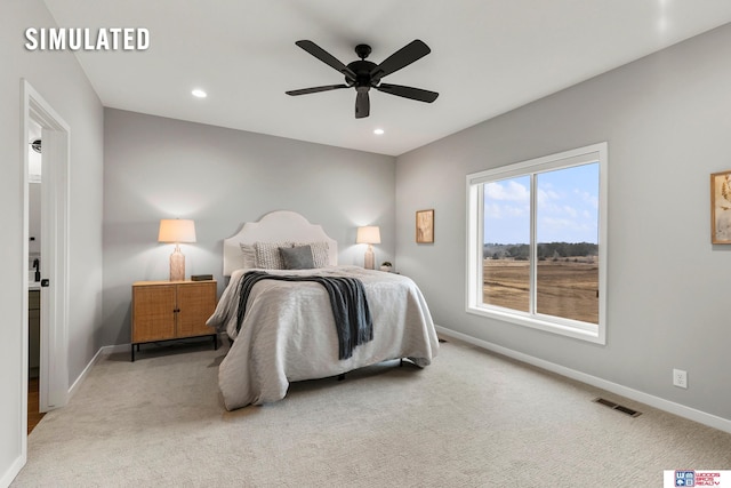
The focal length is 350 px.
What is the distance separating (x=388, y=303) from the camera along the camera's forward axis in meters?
3.27

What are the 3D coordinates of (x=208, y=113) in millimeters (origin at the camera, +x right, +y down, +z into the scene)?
(-1845, -1530, 4070)

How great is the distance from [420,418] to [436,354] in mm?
1140

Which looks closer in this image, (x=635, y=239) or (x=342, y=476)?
(x=342, y=476)

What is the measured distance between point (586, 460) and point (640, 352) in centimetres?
126

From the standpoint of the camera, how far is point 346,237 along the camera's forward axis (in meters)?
5.45

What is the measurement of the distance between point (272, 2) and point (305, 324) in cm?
228

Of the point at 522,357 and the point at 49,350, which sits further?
the point at 522,357

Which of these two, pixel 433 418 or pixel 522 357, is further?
pixel 522 357

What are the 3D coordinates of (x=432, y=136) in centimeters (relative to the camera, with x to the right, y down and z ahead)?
(94, -150, 485)

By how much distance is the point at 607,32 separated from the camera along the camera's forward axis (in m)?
2.44

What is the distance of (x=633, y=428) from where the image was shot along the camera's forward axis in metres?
2.34

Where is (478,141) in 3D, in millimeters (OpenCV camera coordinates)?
(1401, -1280, 4312)

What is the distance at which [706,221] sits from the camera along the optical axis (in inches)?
95.3

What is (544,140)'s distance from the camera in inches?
139

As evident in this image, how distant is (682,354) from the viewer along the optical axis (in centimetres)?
254

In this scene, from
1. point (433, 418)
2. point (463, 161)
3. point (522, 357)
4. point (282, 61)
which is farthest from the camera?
point (463, 161)

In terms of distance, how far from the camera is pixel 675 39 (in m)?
2.52

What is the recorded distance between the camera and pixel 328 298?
2.95 meters

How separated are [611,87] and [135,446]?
440cm

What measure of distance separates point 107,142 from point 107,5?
212cm

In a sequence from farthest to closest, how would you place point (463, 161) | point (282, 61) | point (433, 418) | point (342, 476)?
point (463, 161) > point (282, 61) > point (433, 418) > point (342, 476)

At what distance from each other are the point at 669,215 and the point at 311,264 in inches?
140
